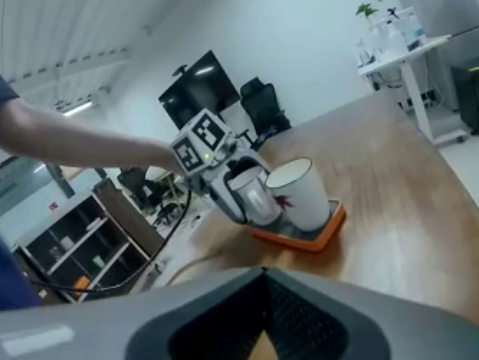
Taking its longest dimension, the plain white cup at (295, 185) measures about 0.10 m.
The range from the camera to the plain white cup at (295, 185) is 0.27 m.
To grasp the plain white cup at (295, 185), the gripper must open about 0.06 m.
